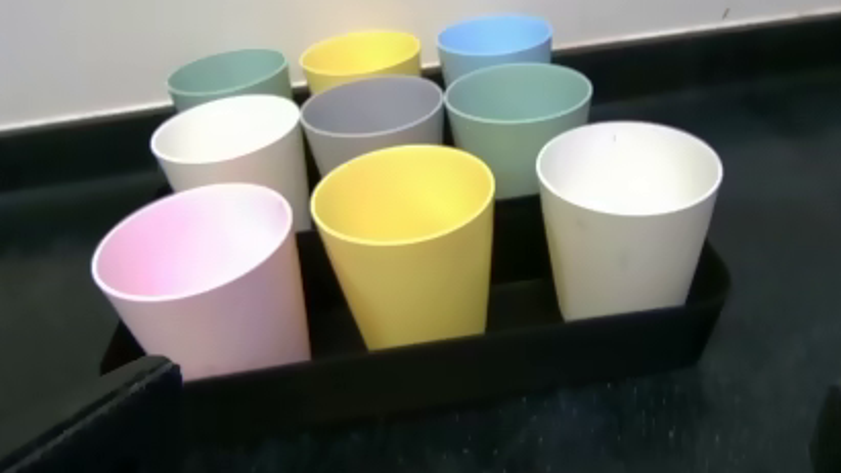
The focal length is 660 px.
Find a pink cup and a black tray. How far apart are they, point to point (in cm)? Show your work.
Pink cup: at (195, 265), depth ≈ 29.1 cm
Black tray: at (541, 351), depth ≈ 27.8 cm
Gap across the image ≈ 15.5 cm
Depth gap = 29.1 - 27.8 = 1.3 cm
Straight-line distance = √(gap across the image² + depth gap²) = √(15.5² + 1.3²) = 15.6 cm
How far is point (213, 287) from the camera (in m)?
0.233
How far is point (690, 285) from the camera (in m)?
0.303
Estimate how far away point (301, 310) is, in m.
0.286
